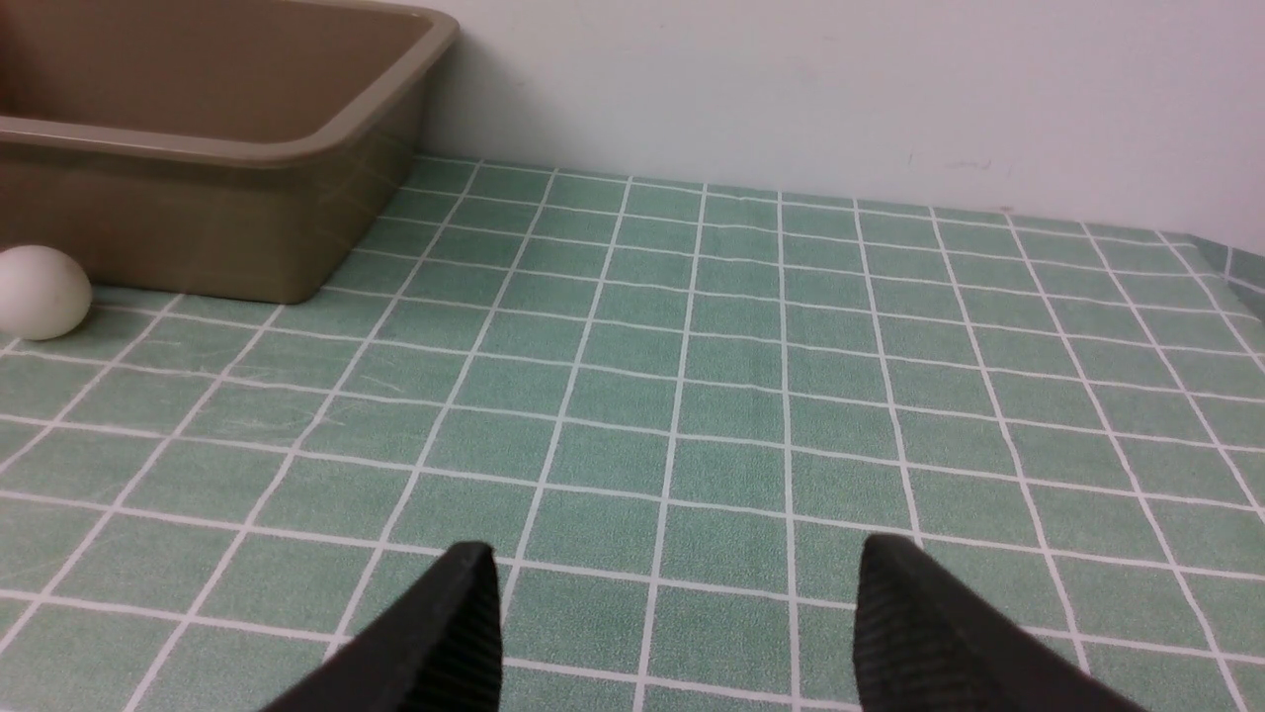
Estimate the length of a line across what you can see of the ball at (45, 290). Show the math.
True span ≈ 3.9 cm
Edge pixels: (45, 247), (45, 338)
Span in the image = 338 - 247 = 91 px
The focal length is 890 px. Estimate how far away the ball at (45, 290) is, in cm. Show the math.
Distance from the camera = focal length * true span / span in the image = 890 * 3.9 / 91 = 38.1 cm
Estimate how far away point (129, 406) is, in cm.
35.7
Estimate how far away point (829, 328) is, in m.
0.447
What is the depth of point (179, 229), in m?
0.393
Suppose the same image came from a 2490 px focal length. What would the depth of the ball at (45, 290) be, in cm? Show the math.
Distance from the camera = focal length * true span / span in the image = 2490 * 3.9 / 91 = 106.7 cm
